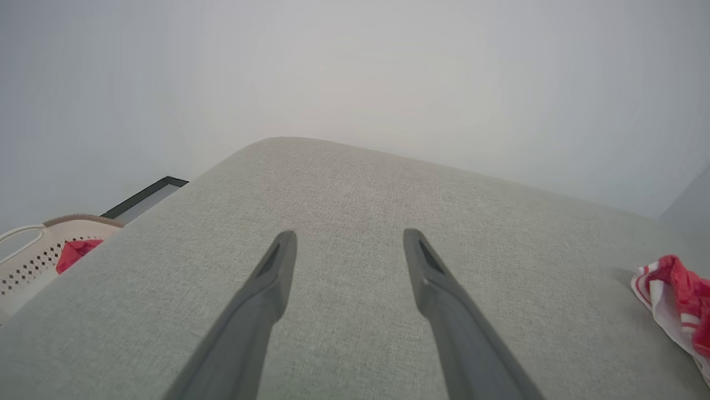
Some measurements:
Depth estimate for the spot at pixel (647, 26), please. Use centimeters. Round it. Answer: 43 cm
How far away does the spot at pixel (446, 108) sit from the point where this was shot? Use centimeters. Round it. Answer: 59 cm
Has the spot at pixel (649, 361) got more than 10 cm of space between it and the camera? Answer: yes
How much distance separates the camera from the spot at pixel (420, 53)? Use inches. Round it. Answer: 21 in
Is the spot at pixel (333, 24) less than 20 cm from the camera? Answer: no
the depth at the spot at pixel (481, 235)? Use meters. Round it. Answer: 0.29 m
